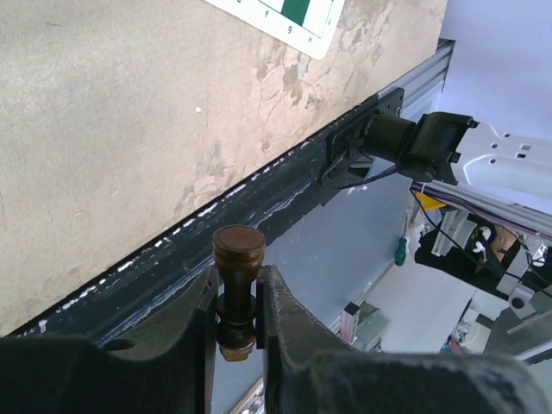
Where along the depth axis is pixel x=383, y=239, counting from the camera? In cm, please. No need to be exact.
88 cm
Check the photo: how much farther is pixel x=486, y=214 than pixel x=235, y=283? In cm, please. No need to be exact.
67 cm
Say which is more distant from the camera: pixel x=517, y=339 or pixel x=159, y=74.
pixel x=517, y=339
